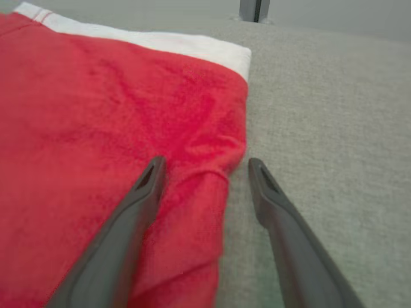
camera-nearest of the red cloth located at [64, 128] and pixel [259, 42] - the red cloth located at [64, 128]
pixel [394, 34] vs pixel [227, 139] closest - pixel [227, 139]
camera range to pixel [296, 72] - 154 mm
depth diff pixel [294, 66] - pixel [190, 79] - 39 mm
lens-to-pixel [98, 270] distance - 57 mm
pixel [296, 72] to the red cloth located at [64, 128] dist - 156 mm
